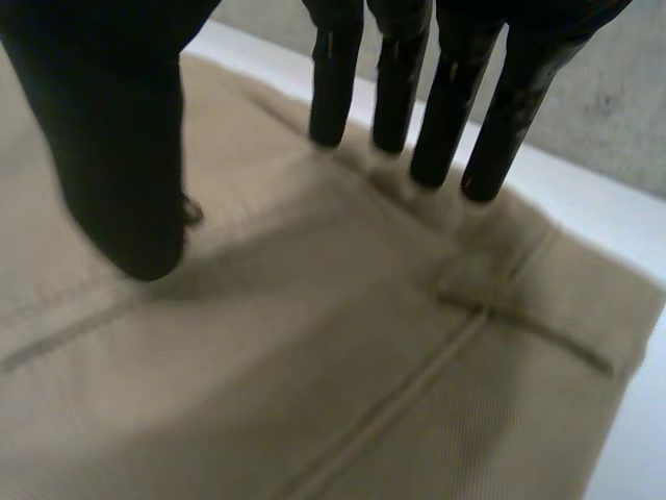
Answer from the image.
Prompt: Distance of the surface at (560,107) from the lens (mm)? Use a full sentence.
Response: The depth of the surface at (560,107) is 490 millimetres.

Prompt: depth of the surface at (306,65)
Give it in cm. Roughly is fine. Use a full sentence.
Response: In this image, the depth of the surface at (306,65) is roughly 64 centimetres.

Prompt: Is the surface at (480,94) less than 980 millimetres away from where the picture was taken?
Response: yes

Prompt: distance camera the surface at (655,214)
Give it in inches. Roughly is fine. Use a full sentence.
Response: In this image, the depth of the surface at (655,214) is roughly 16 inches.

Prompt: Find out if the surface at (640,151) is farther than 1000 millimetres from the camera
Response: no

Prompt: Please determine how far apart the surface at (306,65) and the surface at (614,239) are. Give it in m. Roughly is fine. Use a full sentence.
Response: The actual distance between the surface at (306,65) and the surface at (614,239) is close to 0.50 metres.

